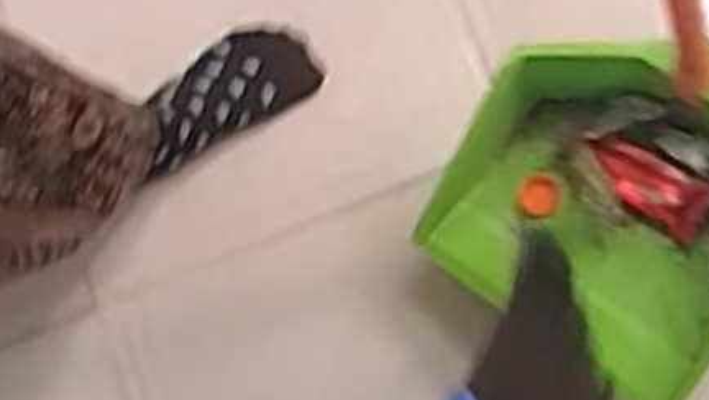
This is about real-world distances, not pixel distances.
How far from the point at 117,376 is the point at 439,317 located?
28.7 centimetres

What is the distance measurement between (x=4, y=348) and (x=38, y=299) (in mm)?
52

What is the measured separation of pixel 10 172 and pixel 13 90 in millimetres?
66

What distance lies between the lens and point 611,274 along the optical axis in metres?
0.94

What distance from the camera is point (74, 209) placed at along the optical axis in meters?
0.96

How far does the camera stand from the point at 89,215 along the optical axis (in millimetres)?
982

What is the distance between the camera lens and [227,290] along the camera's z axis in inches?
42.62

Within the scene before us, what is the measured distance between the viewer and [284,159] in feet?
3.59

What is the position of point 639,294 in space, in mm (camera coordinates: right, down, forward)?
(217, 72, 933)

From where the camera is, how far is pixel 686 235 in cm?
91.9

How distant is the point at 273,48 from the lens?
108.8 centimetres

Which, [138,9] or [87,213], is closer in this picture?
[87,213]

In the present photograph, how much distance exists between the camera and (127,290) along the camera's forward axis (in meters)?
1.09

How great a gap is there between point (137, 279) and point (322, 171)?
7.55 inches

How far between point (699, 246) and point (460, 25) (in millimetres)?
315

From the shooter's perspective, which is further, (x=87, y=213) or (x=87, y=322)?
(x=87, y=322)

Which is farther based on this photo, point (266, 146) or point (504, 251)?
point (266, 146)

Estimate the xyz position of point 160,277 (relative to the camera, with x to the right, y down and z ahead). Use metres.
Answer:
(-0.174, 0.070, 1.089)

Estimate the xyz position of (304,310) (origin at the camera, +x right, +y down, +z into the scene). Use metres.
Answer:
(-0.044, 0.097, 1.070)

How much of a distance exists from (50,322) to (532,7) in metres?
0.51

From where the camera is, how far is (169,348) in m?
1.07
